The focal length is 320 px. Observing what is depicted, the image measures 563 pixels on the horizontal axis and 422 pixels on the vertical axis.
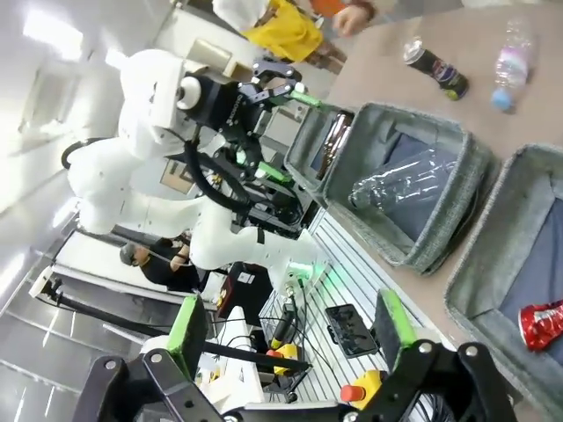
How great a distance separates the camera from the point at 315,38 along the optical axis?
6.961 feet

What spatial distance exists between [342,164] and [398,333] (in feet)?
1.799

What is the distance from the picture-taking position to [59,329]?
2.270 meters

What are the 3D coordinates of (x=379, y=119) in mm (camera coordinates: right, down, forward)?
(194, -198, 597)

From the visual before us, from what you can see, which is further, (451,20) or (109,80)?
(109,80)

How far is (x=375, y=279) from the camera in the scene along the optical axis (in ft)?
2.464

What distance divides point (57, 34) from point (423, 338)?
9.315 feet

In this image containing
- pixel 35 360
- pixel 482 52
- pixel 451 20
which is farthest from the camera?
pixel 35 360

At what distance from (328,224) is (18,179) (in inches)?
100.68

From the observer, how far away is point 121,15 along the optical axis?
276.6 cm

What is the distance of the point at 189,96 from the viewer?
353mm

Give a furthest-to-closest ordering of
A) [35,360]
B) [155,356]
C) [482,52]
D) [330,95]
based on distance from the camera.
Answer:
[35,360], [330,95], [482,52], [155,356]

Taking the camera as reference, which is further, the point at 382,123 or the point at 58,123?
the point at 58,123

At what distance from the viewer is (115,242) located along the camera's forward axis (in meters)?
3.564

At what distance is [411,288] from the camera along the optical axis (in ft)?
1.569

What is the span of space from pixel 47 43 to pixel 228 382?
2533mm

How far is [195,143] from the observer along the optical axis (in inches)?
16.71

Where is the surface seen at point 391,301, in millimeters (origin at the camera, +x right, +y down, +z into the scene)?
(44, 34, 122)

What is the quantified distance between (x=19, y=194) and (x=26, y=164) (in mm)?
266

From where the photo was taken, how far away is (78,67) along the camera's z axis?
2393 millimetres

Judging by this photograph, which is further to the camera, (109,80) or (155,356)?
(109,80)

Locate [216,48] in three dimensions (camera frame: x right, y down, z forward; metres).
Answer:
(-1.082, -2.808, 4.723)

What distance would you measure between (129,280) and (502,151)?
357.3 cm
